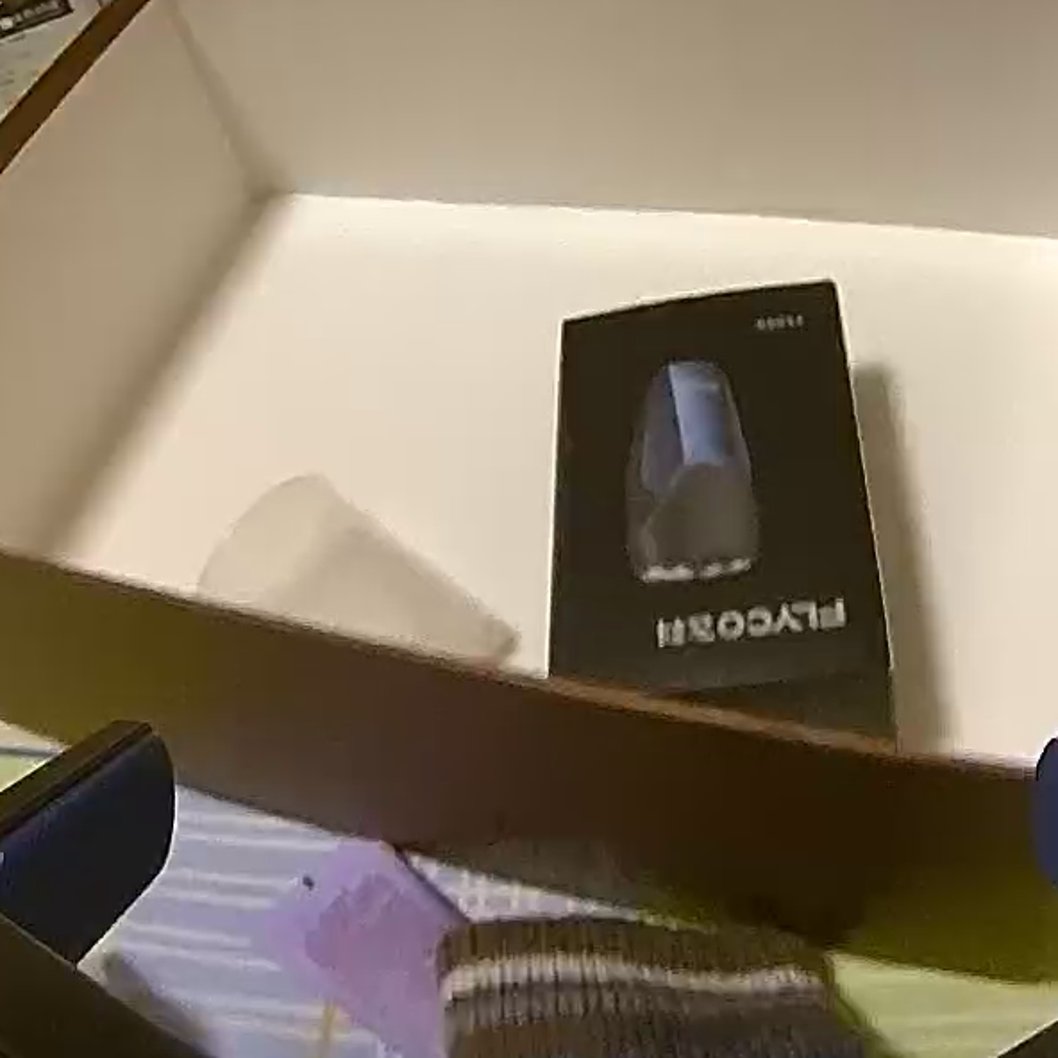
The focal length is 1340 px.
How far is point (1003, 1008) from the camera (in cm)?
27.5
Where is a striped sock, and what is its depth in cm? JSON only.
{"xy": [583, 1014], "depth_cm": 25.2}
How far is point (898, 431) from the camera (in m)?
0.39
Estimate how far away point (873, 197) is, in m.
0.43
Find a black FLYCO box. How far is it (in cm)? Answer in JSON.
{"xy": [712, 563], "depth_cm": 31.6}
